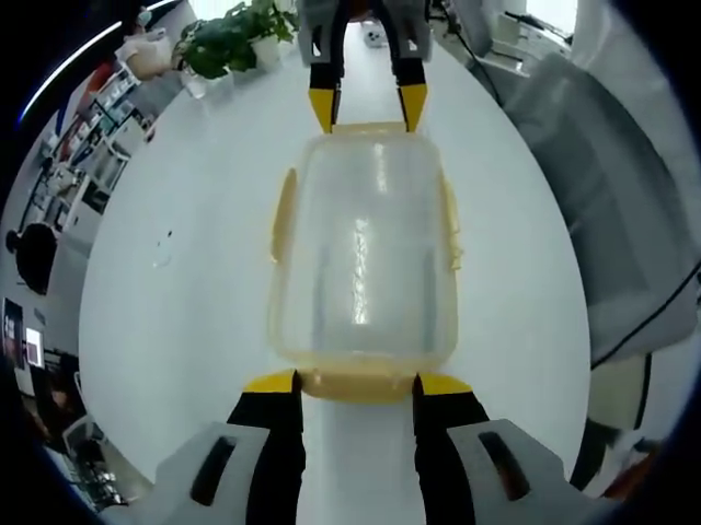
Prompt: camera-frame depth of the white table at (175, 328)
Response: approximately 239 millimeters

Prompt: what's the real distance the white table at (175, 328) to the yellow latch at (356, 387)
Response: approximately 280 millimeters

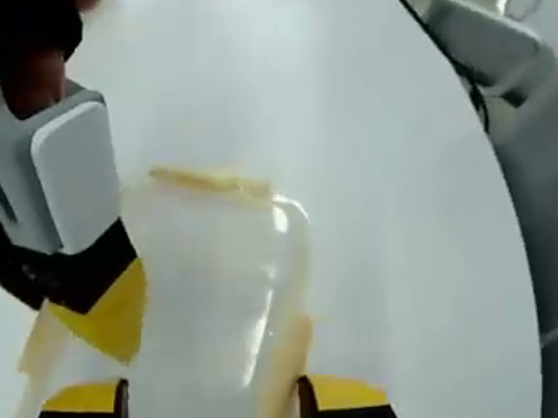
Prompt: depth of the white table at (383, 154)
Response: approximately 266 millimeters

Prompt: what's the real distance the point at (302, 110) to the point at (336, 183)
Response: approximately 80 millimeters

